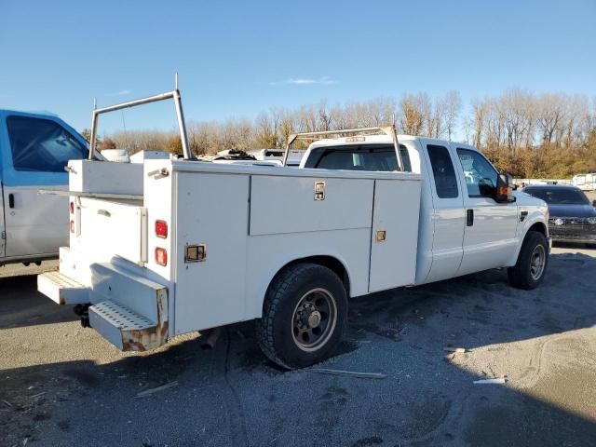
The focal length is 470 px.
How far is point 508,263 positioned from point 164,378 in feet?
16.3

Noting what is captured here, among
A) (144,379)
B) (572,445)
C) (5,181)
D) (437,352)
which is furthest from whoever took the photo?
(5,181)

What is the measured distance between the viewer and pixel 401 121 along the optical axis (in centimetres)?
3553

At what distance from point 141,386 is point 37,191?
3178 mm

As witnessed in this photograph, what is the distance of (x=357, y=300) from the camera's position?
6.19 metres

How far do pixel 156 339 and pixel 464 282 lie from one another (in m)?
5.45

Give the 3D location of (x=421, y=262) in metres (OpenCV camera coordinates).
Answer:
(1.31, 0.41, 5.02)

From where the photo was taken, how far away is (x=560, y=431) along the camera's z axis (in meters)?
3.24

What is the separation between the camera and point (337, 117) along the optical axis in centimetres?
3838

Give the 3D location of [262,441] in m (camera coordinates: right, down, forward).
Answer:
(-0.23, 1.38, 2.99)

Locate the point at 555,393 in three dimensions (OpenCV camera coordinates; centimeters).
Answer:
(207, 137, 381)

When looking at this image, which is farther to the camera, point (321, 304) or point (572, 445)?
point (321, 304)

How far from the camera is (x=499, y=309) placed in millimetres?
6016

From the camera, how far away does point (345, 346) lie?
4562mm

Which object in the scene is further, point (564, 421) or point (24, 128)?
point (24, 128)

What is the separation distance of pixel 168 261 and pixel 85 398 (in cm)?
128

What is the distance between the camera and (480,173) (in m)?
6.04

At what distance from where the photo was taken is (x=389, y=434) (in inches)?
123

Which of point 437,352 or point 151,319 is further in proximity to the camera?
point 437,352

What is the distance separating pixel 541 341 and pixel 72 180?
5.04 meters

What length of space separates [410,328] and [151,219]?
3168 millimetres

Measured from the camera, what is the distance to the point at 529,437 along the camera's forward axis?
3.15 m

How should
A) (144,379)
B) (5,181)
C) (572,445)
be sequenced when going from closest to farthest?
1. (572,445)
2. (144,379)
3. (5,181)
